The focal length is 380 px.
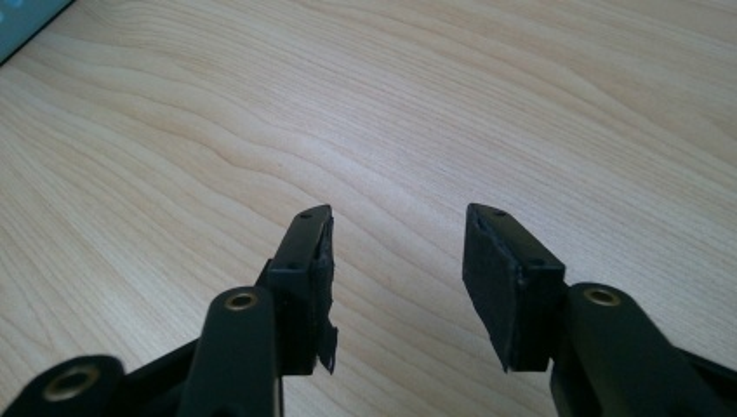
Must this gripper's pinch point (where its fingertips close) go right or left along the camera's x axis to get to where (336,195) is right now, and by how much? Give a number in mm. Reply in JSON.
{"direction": "left", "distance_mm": 23}

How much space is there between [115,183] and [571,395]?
20.7 cm

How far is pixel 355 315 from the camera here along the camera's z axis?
14.7 cm

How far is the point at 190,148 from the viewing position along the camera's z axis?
191mm

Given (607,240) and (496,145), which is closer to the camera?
(607,240)

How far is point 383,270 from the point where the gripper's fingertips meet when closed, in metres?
0.045

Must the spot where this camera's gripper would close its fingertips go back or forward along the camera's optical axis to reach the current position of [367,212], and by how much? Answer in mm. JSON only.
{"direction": "forward", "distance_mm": 52}

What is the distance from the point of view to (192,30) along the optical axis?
0.746 ft

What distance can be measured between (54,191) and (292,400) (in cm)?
16.2

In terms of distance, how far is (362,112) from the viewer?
187 millimetres

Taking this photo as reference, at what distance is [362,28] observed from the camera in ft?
0.689

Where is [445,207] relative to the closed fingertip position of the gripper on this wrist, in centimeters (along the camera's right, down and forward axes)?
(2.4, -0.7, 4.9)

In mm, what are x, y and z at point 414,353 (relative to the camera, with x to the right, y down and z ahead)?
(17, 54, 139)

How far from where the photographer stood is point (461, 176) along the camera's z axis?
0.547ft

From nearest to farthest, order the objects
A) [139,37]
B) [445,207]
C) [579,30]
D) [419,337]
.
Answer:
[419,337] < [445,207] < [579,30] < [139,37]

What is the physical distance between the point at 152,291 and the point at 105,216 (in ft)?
0.163

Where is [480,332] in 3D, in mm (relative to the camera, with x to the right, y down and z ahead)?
(42, 46, 140)

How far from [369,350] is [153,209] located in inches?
4.75

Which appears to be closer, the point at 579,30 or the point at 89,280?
the point at 89,280

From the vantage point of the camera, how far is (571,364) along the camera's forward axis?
0.066 metres

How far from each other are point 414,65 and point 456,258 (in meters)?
0.104

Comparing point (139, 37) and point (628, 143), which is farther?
point (139, 37)

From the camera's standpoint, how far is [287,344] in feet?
0.241

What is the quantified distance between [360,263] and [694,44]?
190 millimetres

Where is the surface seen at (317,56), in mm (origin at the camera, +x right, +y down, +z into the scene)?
(-28, -83, 206)

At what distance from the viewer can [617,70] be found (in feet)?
0.590

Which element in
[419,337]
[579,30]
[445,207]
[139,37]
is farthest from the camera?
[139,37]
